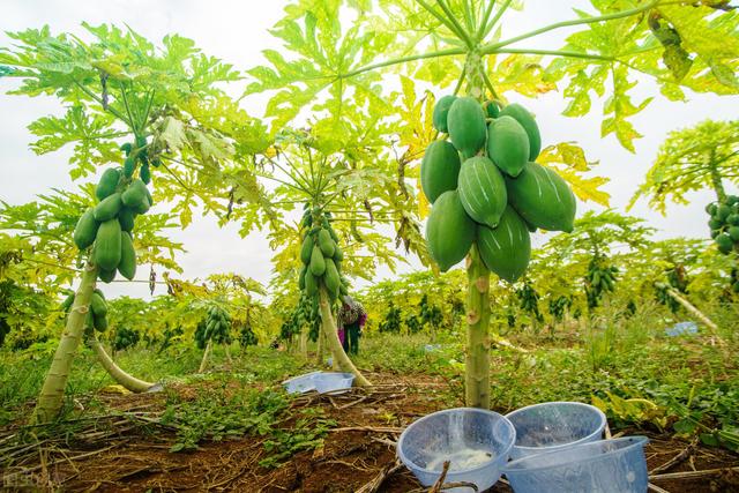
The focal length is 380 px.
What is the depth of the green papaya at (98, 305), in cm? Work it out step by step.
Edges: (97, 292), (97, 315)
Real size ≈ 17.7 cm
Size in the image = 315 - 292 = 23 px
Distance = focal length × real size / size in the image = 380 × 17.7 / 23 = 292.4 cm
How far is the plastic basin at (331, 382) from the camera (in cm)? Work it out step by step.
Edges: (314, 383), (354, 380)
Real size ≈ 32.8 cm
Size in the image = √((354 - 314)² + (383 - 380)²) = 40 px
Distance = focal length × real size / size in the image = 380 × 32.8 / 40 = 311.6 cm
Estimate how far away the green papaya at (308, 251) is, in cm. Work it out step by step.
Edges: (311, 234), (303, 264)
Real size ≈ 27.6 cm
Size in the image = √((311 - 303)² + (264 - 234)²) = 31 px
Distance = focal length × real size / size in the image = 380 × 27.6 / 31 = 338.3 cm
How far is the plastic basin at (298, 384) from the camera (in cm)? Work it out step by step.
Edges: (282, 384), (318, 376)
Real size ≈ 30.5 cm
Size in the image = √((318 - 282)² + (384 - 376)²) = 37 px
Distance = focal length × real size / size in the image = 380 × 30.5 / 37 = 313.2 cm
